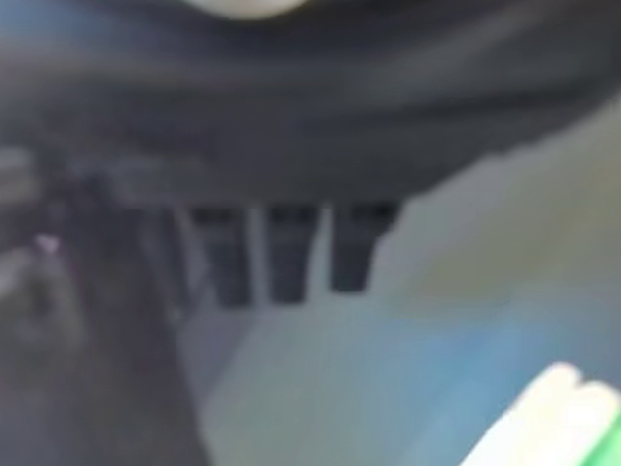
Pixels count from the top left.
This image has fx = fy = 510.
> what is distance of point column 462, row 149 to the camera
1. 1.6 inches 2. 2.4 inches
2
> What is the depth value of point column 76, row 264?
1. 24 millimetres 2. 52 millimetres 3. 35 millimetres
2
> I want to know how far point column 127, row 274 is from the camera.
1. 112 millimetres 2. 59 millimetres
2
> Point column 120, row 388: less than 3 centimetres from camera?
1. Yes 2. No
2
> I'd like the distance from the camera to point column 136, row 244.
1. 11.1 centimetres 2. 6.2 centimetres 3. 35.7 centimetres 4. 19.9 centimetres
2
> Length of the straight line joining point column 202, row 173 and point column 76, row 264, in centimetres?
1.7 centimetres
